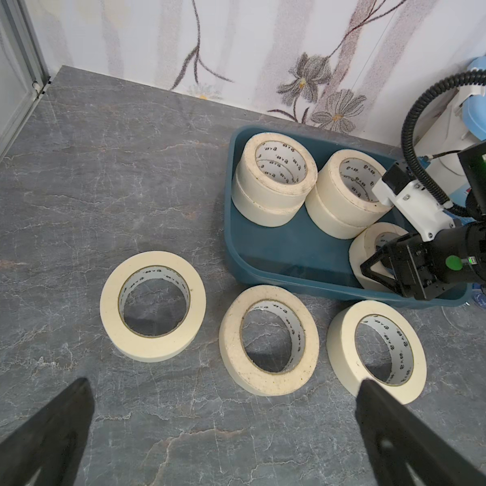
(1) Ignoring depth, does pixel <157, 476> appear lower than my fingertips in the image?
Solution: Yes
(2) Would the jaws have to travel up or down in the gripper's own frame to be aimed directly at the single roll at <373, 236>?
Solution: Down
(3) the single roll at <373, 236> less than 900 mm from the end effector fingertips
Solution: Yes
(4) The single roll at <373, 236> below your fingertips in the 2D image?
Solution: No
